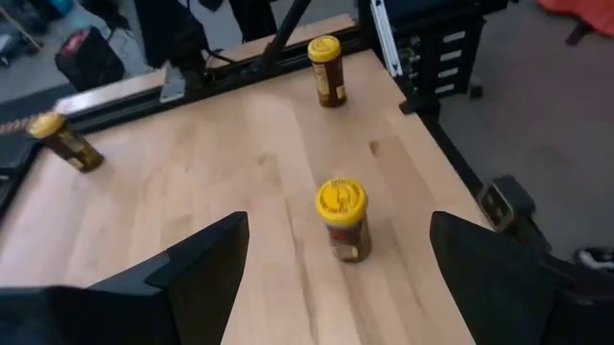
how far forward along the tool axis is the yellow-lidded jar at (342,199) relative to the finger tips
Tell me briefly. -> About 170 millimeters, forward only.
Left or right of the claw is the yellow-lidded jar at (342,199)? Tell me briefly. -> Right for the yellow-lidded jar at (342,199).
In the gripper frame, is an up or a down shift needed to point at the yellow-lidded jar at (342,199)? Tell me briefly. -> It's down in the gripper's frame.
